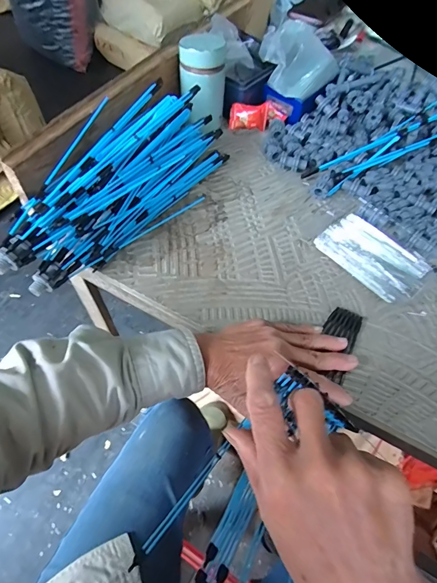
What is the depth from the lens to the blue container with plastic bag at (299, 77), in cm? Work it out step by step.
Edges: (262, 41), (313, 108)
Actual span parallel to the image plane ≈ 13.3 cm
Apparent span = √((313 − 262)² + (108 − 41)²) = 84 px
Focal length ≈ 360 px
Distance = focal length × actual span / apparent span = 360 × 13.3 / 84 = 57.0 cm
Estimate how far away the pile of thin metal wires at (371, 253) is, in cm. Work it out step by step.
Edges: (329, 226), (416, 291)
Actual span parallel to the image plane ≈ 13.4 cm
Apparent span = √((416 − 329)² + (291 − 226)²) = 109 px
Distance = focal length × actual span / apparent span = 360 × 13.4 / 109 = 44.3 cm
